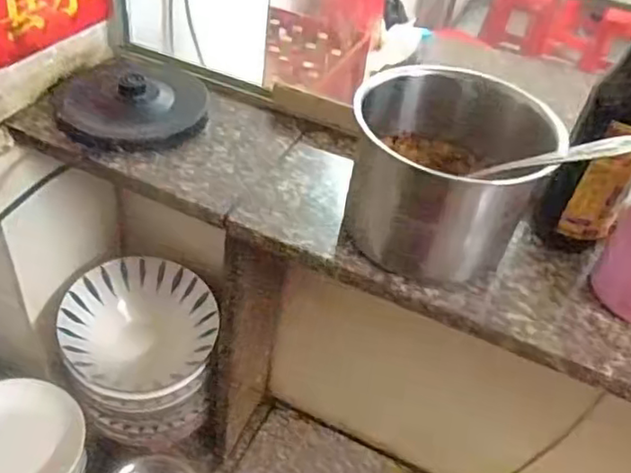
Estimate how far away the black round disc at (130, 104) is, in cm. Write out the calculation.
Edge pixels: (51, 104), (209, 104)
Actual size ≈ 16.2 cm
Size in pixels = 209 − 51 = 158 px
Focal length ≈ 620 px
Depth = focal length × actual size ÷ size in pixels = 620 × 16.2 ÷ 158 = 63.6 cm
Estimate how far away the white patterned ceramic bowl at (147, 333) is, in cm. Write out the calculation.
Edge pixels: (55, 333), (218, 333)
Actual size ≈ 20.3 cm
Size in pixels = 218 − 55 = 163 px
Depth = focal length × actual size ÷ size in pixels = 620 × 20.3 ÷ 163 = 77.2 cm
